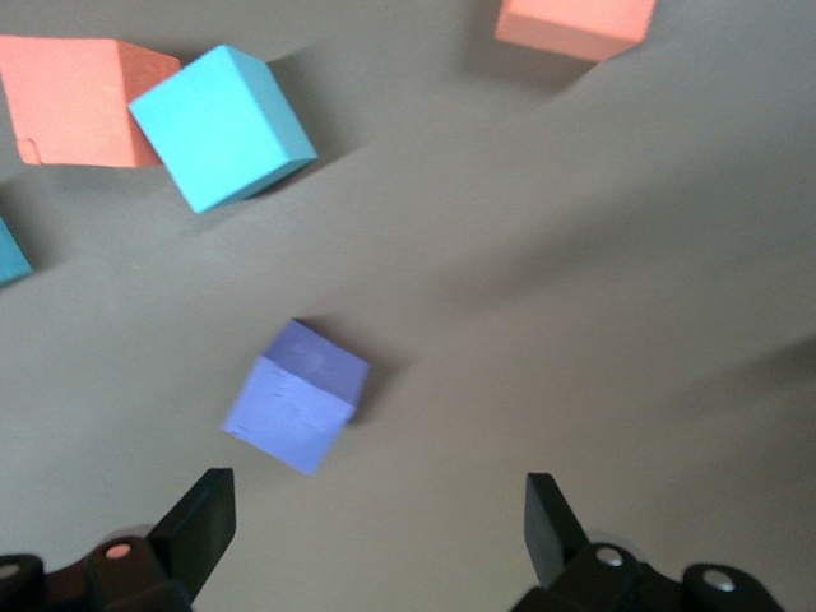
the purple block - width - 63 mm
